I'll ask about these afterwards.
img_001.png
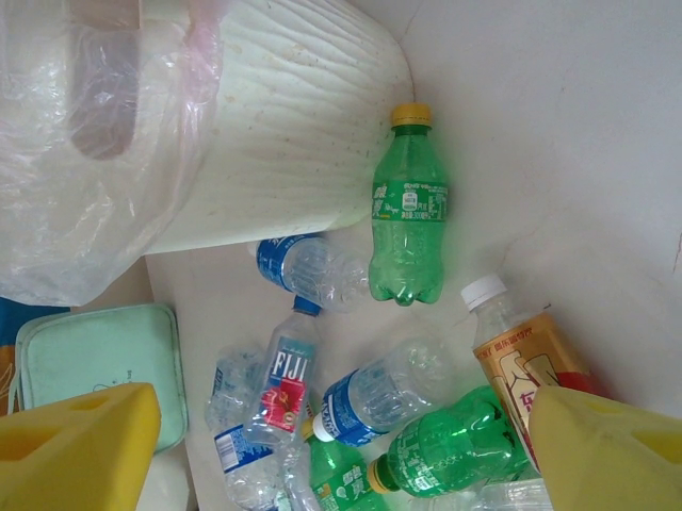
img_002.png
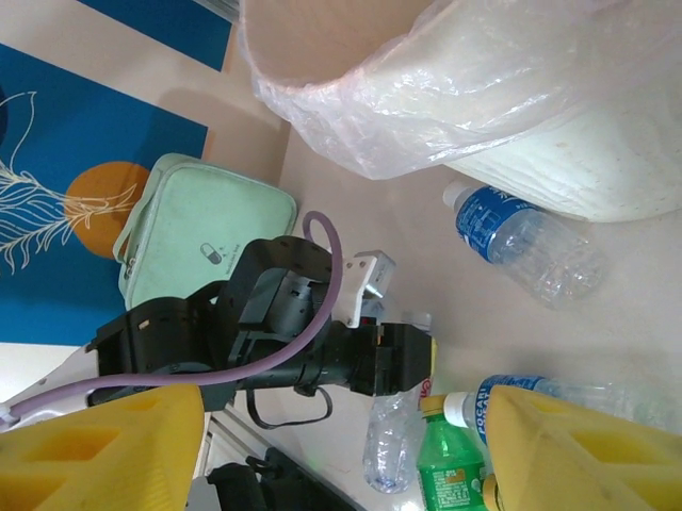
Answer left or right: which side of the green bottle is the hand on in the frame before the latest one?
left
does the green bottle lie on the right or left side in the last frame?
right
